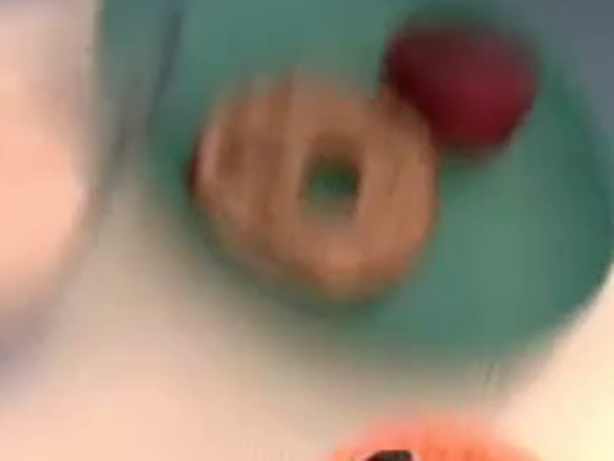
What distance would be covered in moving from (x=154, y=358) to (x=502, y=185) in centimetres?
21.0

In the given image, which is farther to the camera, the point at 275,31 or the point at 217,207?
the point at 275,31

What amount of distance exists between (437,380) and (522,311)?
0.053 metres

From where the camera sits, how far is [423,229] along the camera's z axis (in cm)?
39.3

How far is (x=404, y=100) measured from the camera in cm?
43.8

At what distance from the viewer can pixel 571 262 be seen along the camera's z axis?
1.402 ft

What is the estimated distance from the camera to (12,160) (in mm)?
281

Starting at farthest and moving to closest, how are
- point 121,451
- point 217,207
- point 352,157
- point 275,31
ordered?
point 275,31, point 352,157, point 217,207, point 121,451

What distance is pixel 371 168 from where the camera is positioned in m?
0.399

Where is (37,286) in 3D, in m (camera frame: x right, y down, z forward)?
(-0.079, 0.018, 0.292)

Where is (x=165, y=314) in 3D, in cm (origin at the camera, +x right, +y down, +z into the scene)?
(-5.2, 3.3, 36.1)

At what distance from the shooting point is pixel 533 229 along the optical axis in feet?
1.474

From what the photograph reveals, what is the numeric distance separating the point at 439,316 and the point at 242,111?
11.9 centimetres

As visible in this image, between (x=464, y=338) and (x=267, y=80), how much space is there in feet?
0.448

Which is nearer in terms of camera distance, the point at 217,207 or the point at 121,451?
the point at 121,451

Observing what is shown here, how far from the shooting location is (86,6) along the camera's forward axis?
438 mm

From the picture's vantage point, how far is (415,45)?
1.414 feet

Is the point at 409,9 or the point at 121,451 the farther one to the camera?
the point at 409,9

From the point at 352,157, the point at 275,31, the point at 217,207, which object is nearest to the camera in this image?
the point at 217,207

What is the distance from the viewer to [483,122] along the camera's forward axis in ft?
1.399

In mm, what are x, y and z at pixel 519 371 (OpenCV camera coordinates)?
(99, 66, 407)

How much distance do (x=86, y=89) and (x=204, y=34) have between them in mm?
59

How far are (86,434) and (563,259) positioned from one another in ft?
0.771
